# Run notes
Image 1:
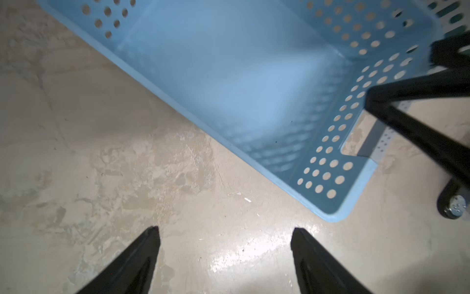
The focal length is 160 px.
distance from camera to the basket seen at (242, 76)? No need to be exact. 8 inches
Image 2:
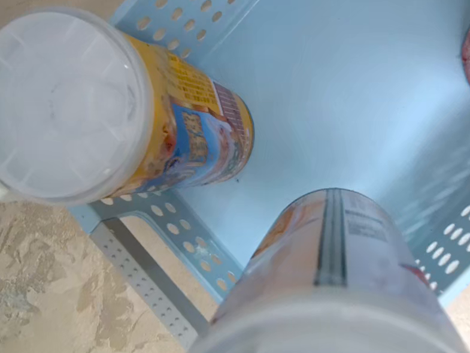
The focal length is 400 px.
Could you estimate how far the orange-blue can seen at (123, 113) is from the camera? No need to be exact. 6 inches
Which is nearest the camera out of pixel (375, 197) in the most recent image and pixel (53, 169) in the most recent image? pixel (53, 169) in the most recent image
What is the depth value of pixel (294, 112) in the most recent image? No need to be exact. 11 inches
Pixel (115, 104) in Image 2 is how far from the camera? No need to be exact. 6 inches
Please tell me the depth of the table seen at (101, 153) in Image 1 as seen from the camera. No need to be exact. 8 inches
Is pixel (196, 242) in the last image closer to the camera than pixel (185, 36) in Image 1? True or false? false
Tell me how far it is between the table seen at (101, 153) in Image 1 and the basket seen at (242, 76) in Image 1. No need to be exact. 7 inches
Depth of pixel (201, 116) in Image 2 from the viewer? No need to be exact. 8 inches
